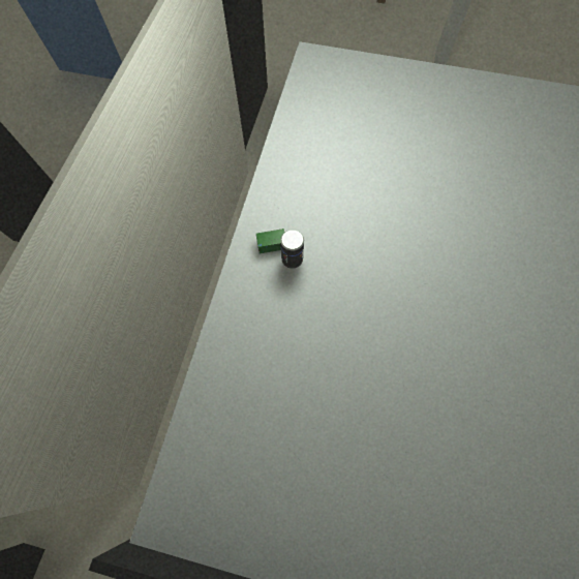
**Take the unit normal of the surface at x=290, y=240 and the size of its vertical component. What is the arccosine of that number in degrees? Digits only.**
0

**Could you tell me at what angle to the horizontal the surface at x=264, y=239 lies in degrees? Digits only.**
0

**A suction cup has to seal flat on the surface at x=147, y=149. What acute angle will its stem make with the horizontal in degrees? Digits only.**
0

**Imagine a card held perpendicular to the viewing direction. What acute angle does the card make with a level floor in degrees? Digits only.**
23

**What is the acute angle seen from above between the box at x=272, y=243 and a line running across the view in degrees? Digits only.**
11

